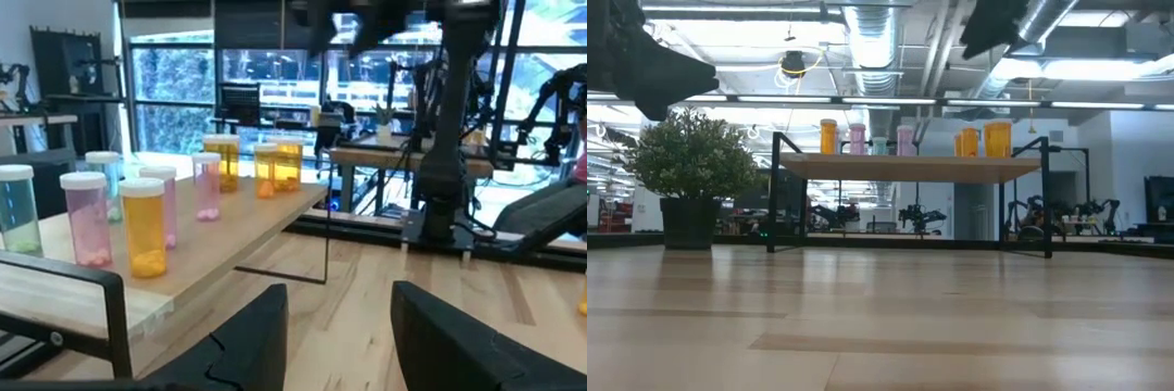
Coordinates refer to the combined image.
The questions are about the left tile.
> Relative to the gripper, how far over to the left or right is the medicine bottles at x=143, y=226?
10.9cm left
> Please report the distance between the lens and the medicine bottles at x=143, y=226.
~25.5cm
